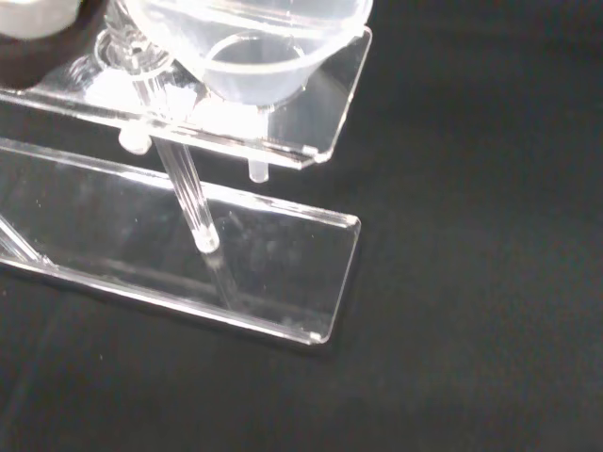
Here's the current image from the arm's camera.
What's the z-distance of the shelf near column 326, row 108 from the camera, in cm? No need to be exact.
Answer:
roughly 23 centimetres
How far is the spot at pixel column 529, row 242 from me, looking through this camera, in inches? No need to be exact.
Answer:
roughly 16 inches
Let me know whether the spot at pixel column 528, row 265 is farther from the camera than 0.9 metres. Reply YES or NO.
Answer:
NO
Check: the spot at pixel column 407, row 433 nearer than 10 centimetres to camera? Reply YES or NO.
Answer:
NO
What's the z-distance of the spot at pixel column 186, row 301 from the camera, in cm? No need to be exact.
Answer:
roughly 39 centimetres
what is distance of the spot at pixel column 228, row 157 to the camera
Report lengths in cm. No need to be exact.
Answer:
roughly 45 centimetres
